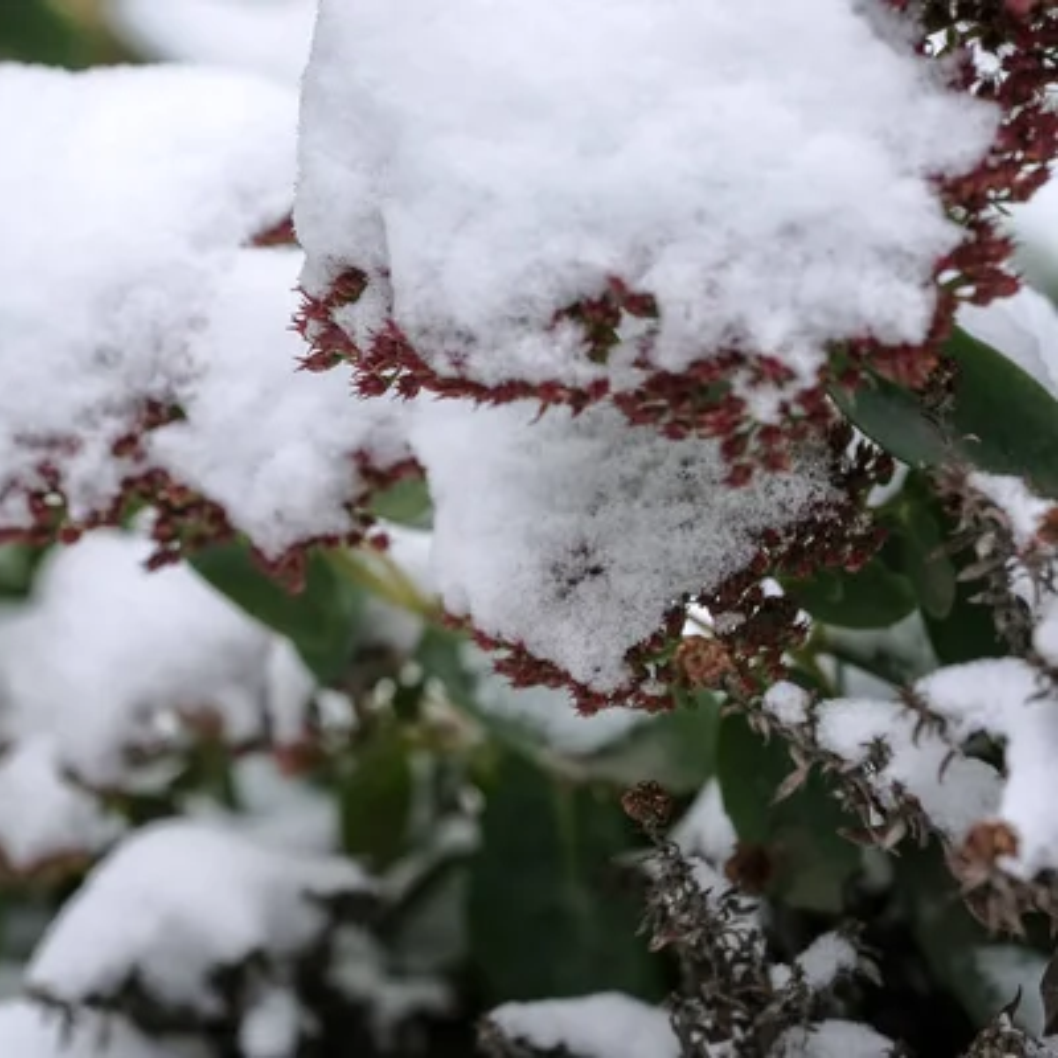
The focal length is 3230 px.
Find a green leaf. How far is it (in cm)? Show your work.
Position in the image: (556, 892)
Endpoints: (522, 757), (580, 993)
Span in the image = sqrt((580 - 522)**2 + (993 - 757)**2) = 243 px
True span ~ 4.5 cm
Depth = focal length * true span / span in the image = 3230 * 4.5 / 243 = 59.8 cm
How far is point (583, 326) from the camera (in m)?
0.429
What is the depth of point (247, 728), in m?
0.645
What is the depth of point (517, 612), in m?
0.463
